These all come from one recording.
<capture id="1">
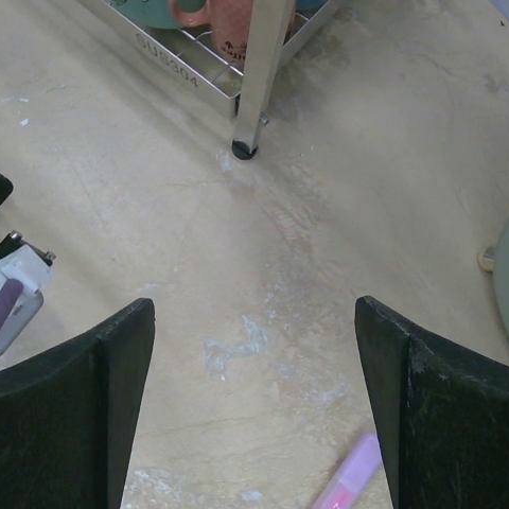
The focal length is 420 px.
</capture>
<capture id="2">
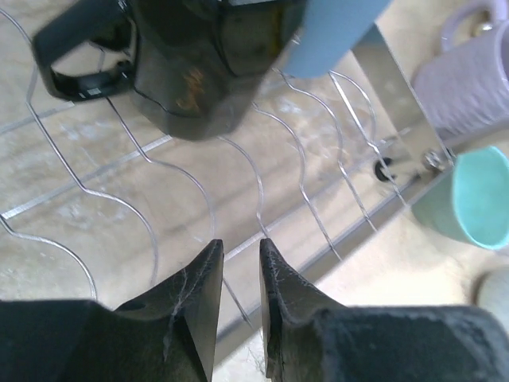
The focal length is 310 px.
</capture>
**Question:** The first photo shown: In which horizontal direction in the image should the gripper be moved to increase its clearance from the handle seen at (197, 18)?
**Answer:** right

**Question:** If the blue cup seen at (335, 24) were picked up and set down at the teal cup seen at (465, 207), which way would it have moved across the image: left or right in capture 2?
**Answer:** right

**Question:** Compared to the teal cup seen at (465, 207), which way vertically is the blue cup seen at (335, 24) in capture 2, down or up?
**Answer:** up

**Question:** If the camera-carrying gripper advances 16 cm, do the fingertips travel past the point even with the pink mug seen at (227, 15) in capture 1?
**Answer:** Nope.

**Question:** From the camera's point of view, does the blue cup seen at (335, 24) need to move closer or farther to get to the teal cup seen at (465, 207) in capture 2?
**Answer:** farther

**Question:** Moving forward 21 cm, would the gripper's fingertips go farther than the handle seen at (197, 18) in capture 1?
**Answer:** Nope.

